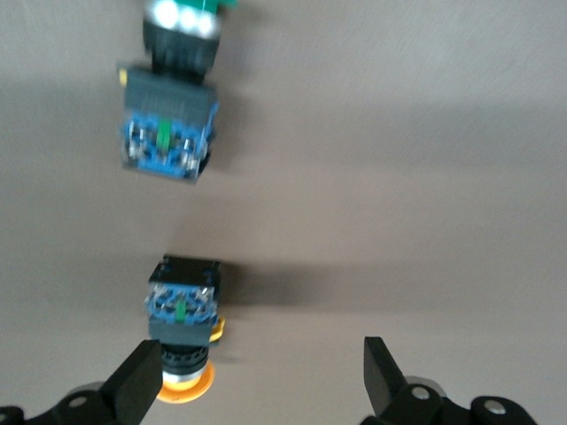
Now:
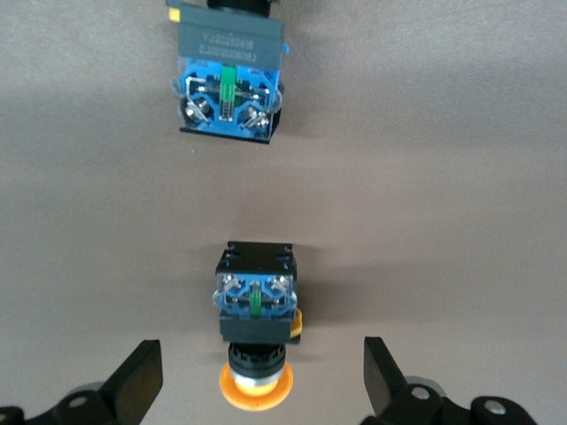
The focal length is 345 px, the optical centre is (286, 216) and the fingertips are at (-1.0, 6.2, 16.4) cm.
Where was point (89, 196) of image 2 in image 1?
[36, 207]
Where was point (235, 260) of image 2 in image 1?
[166, 272]
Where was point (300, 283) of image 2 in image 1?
[226, 294]
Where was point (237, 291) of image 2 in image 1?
[165, 299]
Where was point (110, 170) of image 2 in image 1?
[58, 187]
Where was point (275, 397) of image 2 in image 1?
[195, 391]
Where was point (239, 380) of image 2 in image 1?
[164, 376]
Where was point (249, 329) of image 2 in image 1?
[174, 332]
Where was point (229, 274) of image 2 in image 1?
[159, 284]
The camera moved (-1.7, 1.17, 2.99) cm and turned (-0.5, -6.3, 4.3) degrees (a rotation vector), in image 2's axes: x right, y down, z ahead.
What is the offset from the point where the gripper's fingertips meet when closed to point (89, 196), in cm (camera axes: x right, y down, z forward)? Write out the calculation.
In image 1: (36, 207)
Lens distortion: small
Corrected for the turn = (36, 207) rotated by (0.5, 6.3, -4.3) degrees = (90, 221)
Disparity in y = 221 - 196 = 25 px
Pixels from centre = 221 - 216 = 5 px
Depth = (focal length × move down - pixels from centre × move ahead) / disparity = (345 × 1.17 - 5 × 2.99) / 25 = (403.65 - 14.95) / 25 = 388.7 / 25 = 15.5 cm
Right of the camera = (x - centre x) × depth / focal length = (89 - 286) × 15.5 / 345 = -8.9 cm
Down from the camera = (y - centre y) × depth / focal length = (196 - 216) × 15.5 / 345 = -0.9 cm
From the fingertips = (right, down, depth) - fingertips = (-8.9, -0.9, 15.5) - (-1.0, 6.2, 16.4) = (-7.9, -7.1, -0.9) cm
Between the fingers? no
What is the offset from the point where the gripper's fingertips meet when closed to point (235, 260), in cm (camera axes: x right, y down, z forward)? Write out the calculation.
In image 1: (166, 272)
Lens distortion: small
Corrected for the turn = (166, 272) rotated by (0.5, 6.3, -4.3) degrees = (211, 274)
Disparity in x = 211 - 235 = -24 px
Pixels from centre = 211 - 286 = -75 px
Depth = (focal length × move right - pixels from centre × move ahead) / disparity = (345 × (-1.7) - (-75) × 2.99) / (-24) = (-586.5 - (-224.25)) / (-24) = -362.25 / (-24) = 15.1 cm
Right of the camera = (x - centre x) × depth / focal length = (235 - 286) × 15.1 / 345 = -2.2 cm
Down from the camera = (y - centre y) × depth / focal length = (260 - 216) × 15.1 / 345 = 1.9 cm
From the fingertips = (right, down, depth) - fingertips = (-2.2, 1.9, 15.1) - (-1.0, 6.2, 16.4) = (-1.2, -4.3, -1.3) cm
Between the fingers? no
